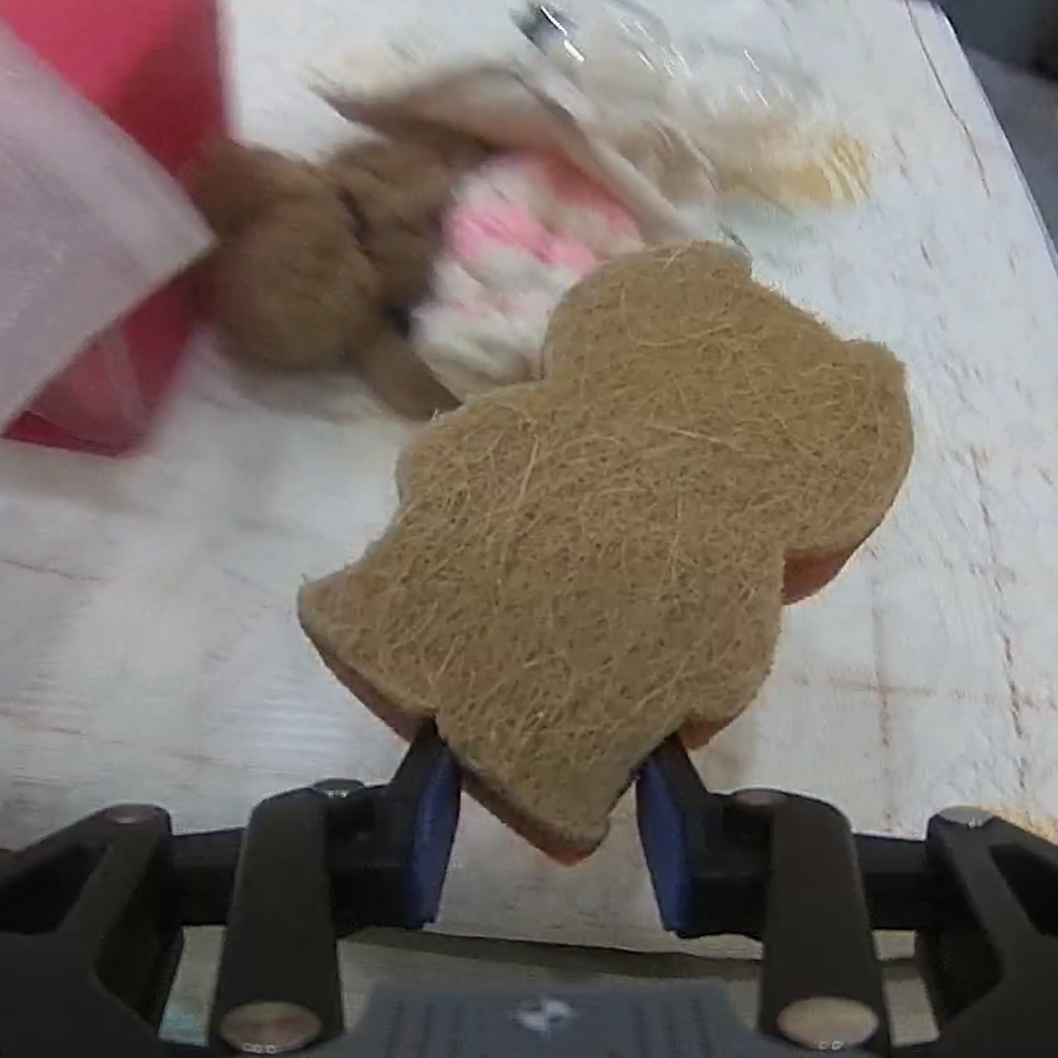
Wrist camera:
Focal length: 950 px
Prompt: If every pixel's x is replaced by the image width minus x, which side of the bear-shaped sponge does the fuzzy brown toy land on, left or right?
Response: Right.

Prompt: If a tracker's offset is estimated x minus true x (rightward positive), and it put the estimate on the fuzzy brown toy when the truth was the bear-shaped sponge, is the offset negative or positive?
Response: Negative.

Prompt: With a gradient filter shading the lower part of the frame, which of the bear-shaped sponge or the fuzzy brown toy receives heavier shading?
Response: The bear-shaped sponge.

